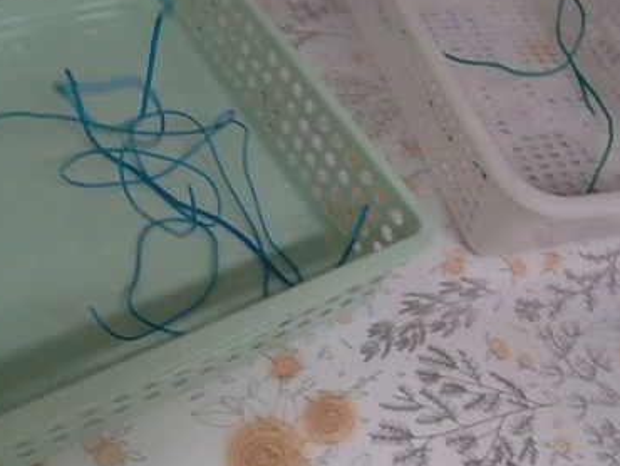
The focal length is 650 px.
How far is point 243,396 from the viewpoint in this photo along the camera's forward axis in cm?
35.0

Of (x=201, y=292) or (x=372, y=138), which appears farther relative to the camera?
(x=372, y=138)

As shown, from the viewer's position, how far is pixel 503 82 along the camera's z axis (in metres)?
0.551

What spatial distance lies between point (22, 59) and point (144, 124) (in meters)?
0.099

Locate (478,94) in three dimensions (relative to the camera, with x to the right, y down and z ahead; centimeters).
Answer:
(13.8, -11.2, 53.5)

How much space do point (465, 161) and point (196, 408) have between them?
0.213 meters

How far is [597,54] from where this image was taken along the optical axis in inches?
22.31

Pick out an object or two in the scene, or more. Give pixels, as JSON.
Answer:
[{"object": "single dark green cable", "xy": [578, 67]}]

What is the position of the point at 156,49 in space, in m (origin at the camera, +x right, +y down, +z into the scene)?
(-0.112, -0.134, 0.490)

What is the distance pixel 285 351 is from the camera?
1.215 ft

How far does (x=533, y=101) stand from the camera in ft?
1.790

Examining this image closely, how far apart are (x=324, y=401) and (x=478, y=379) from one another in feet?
0.318

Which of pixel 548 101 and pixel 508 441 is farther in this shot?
pixel 548 101

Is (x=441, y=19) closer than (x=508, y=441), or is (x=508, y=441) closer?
(x=508, y=441)

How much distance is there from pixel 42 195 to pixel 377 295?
0.695ft

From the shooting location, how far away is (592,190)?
0.497 metres

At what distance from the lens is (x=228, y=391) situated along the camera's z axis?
35.0 centimetres

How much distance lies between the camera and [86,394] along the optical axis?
9.93 inches
